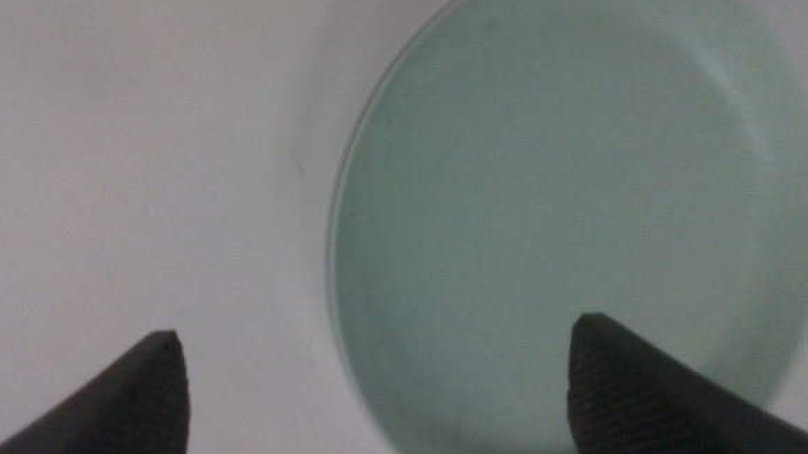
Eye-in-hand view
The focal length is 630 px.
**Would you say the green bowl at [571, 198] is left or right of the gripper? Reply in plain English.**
With the gripper as reference, the green bowl at [571, 198] sits to the right.

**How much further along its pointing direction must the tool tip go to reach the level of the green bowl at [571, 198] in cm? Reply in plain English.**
Along the gripper's pointing direction, the green bowl at [571, 198] lies ahead of the fingertips by 11.3 cm.

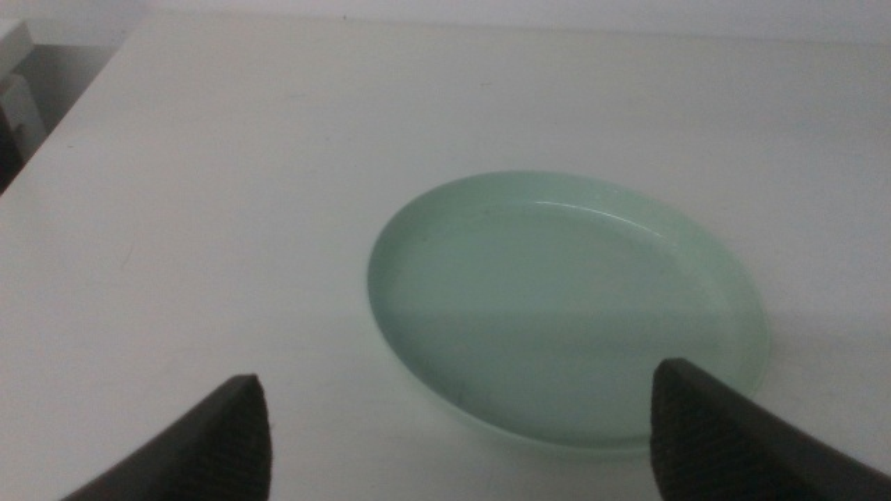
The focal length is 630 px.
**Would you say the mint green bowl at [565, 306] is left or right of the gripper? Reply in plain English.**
With the gripper as reference, the mint green bowl at [565, 306] sits to the right.

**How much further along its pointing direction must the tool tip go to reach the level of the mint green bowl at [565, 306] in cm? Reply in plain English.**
Along the gripper's pointing direction, the mint green bowl at [565, 306] lies ahead of the fingertips by 17.1 cm.

